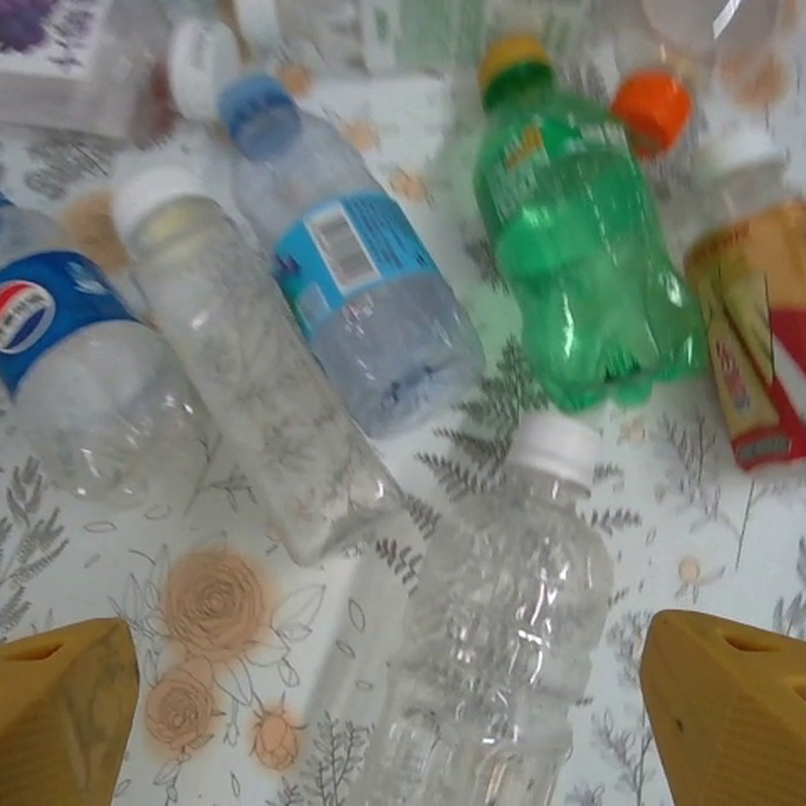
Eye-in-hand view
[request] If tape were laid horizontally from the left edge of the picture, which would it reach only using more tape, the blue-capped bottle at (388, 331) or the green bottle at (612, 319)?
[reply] The green bottle.
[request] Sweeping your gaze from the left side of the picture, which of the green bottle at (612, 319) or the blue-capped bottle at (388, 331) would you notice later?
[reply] The green bottle.
